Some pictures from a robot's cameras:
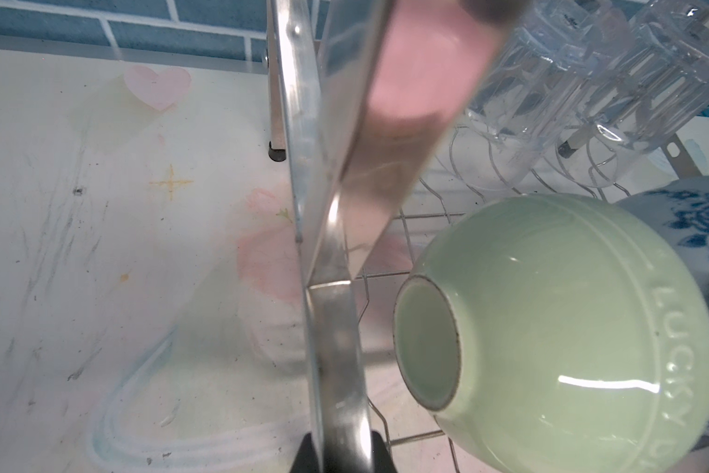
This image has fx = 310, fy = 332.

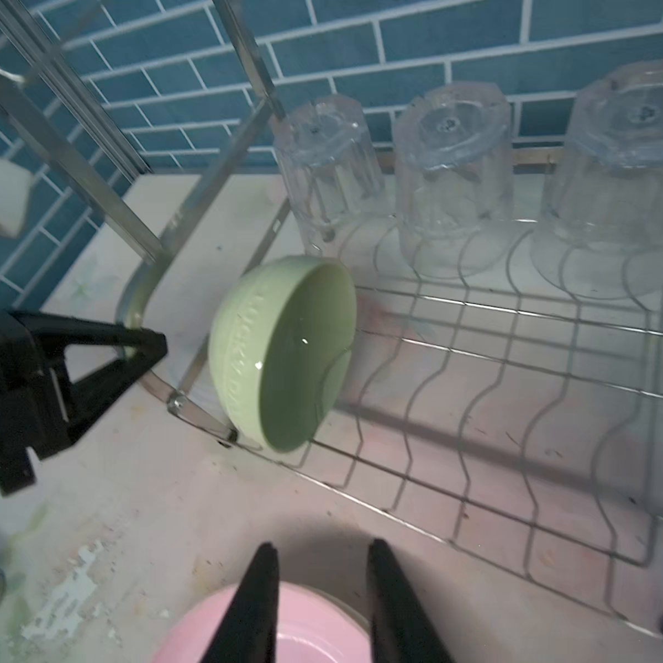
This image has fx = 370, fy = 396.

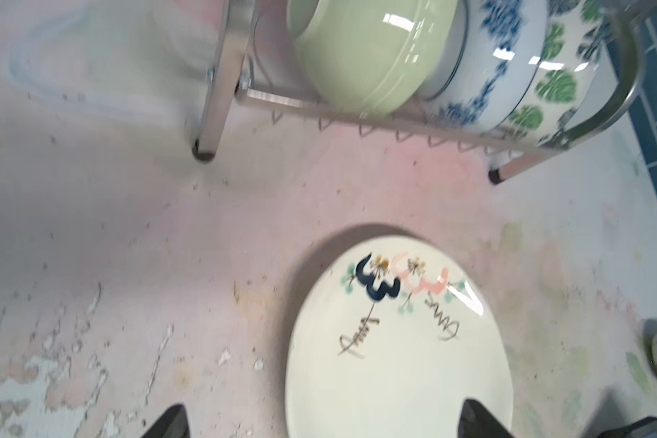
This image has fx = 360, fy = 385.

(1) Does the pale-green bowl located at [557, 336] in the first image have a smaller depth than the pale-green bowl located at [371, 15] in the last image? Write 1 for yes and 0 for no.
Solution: 1
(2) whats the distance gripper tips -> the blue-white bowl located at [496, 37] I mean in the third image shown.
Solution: 9.1 inches.
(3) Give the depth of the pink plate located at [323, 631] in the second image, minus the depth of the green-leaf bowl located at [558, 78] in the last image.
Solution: -1.8 inches.
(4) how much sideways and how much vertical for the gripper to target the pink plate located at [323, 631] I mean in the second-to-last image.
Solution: Right: 0.2 inches and down: 5.8 inches.
